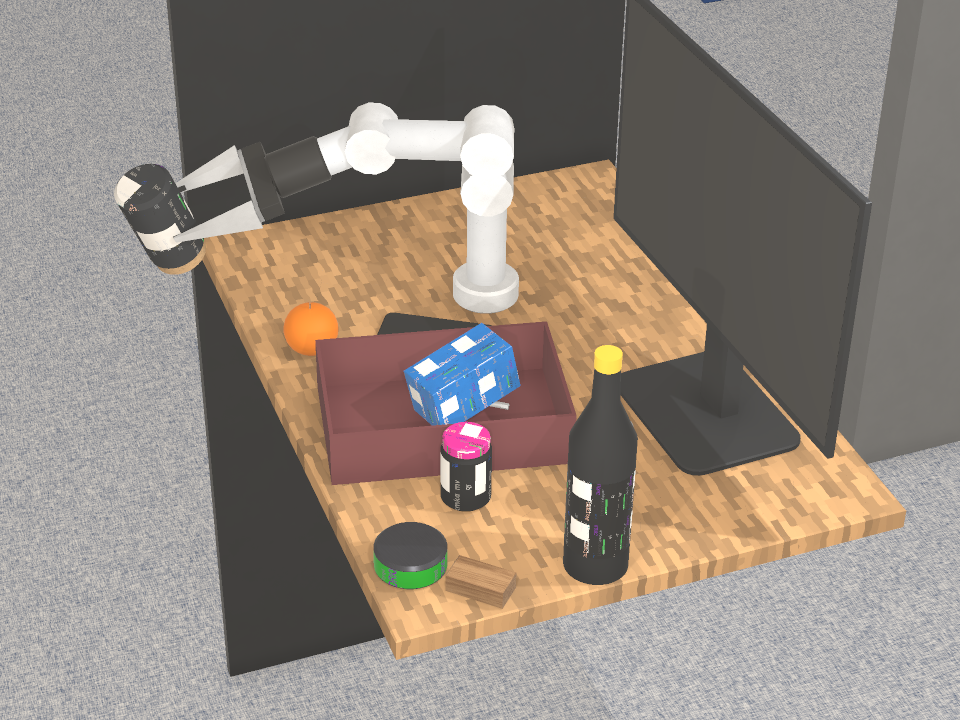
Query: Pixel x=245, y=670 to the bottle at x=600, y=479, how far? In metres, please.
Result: 1.37 m
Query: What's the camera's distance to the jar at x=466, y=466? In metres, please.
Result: 2.30 m
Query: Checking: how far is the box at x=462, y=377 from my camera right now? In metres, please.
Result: 2.42 m
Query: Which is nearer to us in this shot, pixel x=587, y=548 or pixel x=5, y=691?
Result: pixel x=587, y=548
